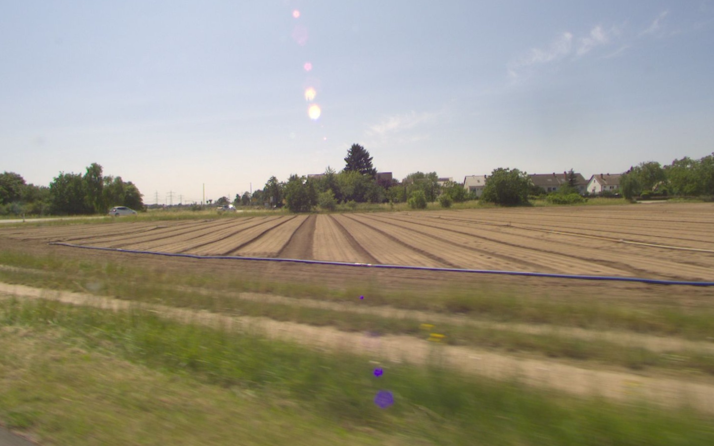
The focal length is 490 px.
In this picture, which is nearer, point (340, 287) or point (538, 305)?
point (538, 305)

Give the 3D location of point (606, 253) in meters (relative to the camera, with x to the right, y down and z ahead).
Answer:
(7.92, 0.92, 15.77)

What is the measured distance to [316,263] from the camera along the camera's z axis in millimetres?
14326

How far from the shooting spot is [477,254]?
16.3 meters

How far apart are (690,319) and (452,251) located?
11048mm

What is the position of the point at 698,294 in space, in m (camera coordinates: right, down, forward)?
(6.19, 1.25, 9.09)

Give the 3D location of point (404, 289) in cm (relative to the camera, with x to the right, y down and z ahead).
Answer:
(83, 112, 850)

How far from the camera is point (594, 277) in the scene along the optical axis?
10658mm

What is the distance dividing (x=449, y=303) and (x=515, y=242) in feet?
45.5

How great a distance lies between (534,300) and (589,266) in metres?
6.01

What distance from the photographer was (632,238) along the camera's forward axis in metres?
21.2

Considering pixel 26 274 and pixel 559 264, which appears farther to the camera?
pixel 559 264

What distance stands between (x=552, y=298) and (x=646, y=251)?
9864mm

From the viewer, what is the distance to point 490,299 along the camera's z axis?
7.62 m

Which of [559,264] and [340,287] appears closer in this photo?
[340,287]

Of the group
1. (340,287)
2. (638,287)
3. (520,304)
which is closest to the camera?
(520,304)

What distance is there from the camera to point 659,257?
14.5 meters

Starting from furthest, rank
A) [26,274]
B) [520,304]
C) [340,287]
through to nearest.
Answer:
[26,274] > [340,287] > [520,304]

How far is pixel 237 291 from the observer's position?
27.3ft

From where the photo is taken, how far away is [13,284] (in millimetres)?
10906

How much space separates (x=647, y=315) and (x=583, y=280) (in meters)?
4.28

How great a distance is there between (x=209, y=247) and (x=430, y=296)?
1447cm

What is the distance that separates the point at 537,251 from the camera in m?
17.3
